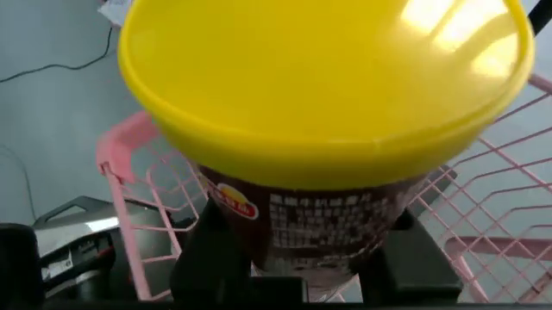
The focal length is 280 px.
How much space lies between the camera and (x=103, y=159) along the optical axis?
22.9 centimetres
